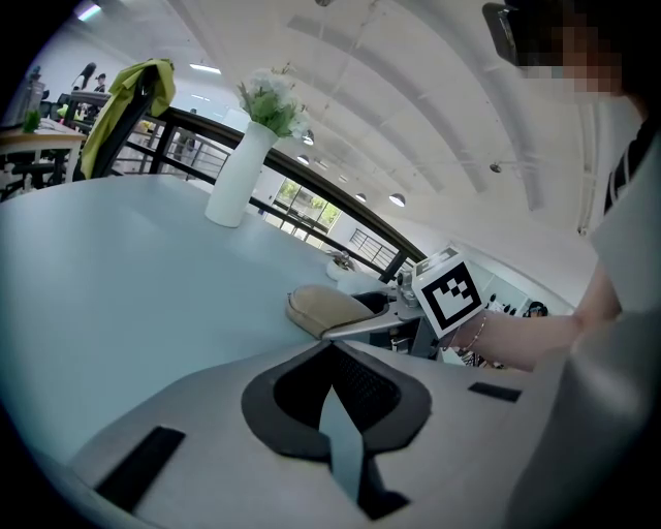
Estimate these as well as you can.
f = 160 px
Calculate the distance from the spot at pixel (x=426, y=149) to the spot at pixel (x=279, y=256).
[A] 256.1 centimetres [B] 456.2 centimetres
B
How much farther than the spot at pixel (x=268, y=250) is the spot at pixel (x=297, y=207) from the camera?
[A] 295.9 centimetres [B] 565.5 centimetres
B
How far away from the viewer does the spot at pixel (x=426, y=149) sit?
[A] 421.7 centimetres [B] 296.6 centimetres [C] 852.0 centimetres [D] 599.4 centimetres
B
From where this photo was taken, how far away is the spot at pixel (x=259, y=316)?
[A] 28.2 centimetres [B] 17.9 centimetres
B
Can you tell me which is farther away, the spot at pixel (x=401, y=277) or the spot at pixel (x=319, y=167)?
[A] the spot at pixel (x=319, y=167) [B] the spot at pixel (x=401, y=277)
A
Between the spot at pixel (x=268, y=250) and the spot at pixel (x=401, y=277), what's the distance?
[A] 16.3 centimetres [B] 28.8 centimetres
B
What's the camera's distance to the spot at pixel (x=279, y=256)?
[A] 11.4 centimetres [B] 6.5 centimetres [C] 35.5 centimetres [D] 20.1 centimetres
C
